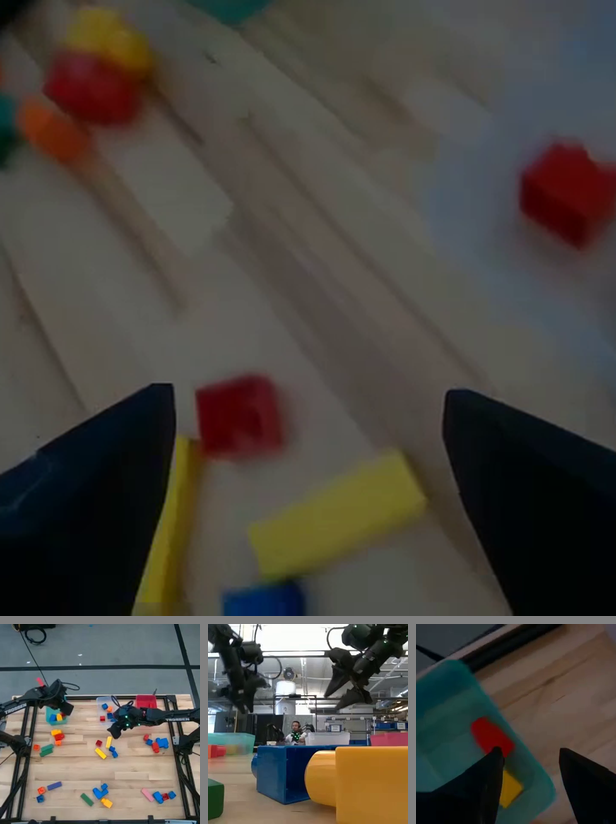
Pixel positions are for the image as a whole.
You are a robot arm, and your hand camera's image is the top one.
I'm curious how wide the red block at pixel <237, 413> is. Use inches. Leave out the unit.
1.5
